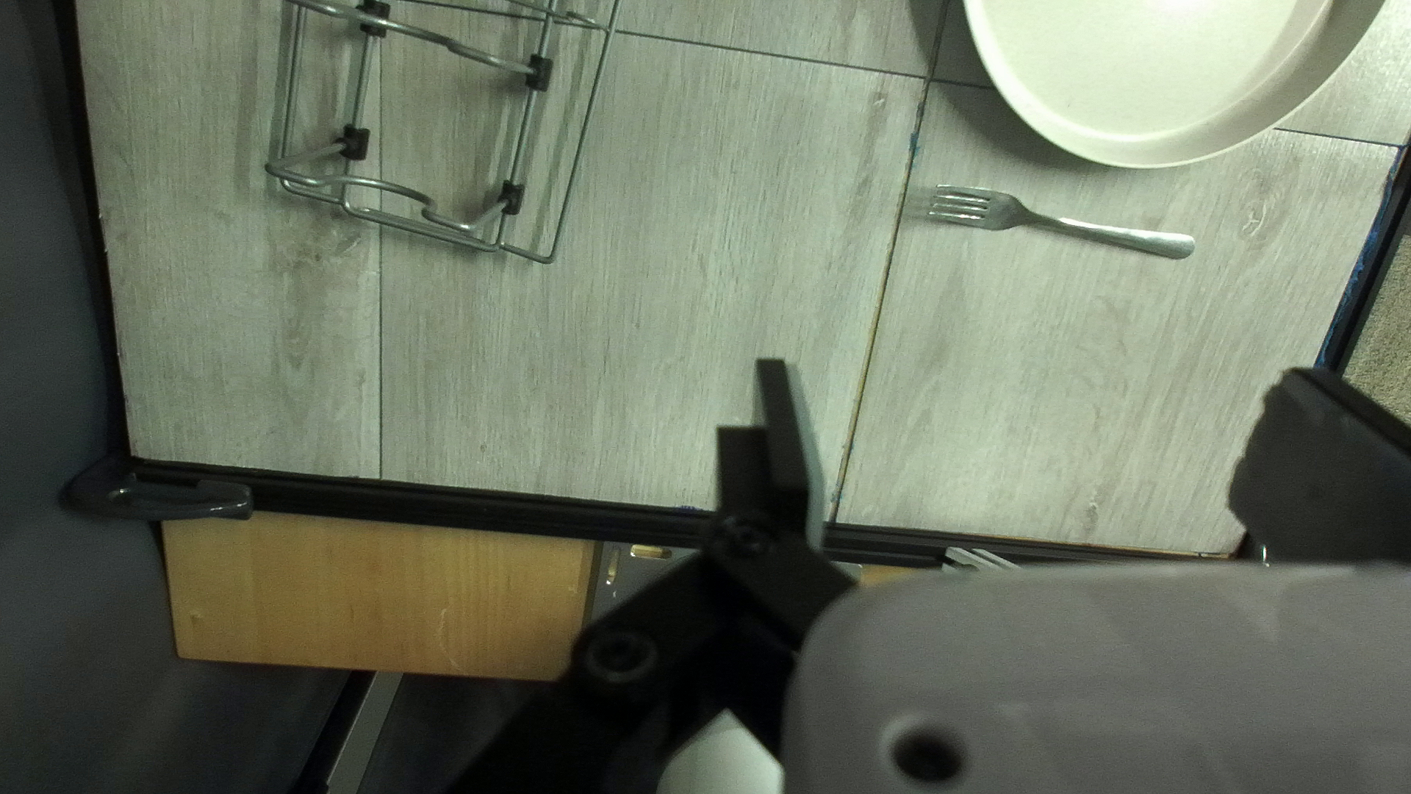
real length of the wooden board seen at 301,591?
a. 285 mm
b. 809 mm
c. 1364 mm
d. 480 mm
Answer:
a
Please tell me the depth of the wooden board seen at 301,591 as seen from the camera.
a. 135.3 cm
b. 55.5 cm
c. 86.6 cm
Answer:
b
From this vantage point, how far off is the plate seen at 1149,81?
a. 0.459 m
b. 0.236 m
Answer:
a
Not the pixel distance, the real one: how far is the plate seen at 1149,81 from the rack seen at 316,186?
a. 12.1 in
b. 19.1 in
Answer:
b
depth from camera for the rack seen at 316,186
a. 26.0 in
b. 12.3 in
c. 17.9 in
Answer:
c
